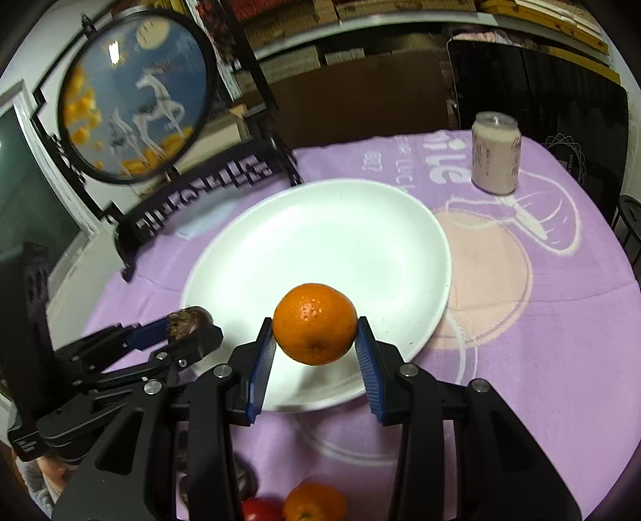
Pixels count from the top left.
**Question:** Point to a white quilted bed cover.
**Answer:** No white quilted bed cover in view, so I can't say.

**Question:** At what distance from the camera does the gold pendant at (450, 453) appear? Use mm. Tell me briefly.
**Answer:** This photo doesn't show any gold pendant.

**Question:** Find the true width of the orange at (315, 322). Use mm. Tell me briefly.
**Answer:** 41 millimetres wide.

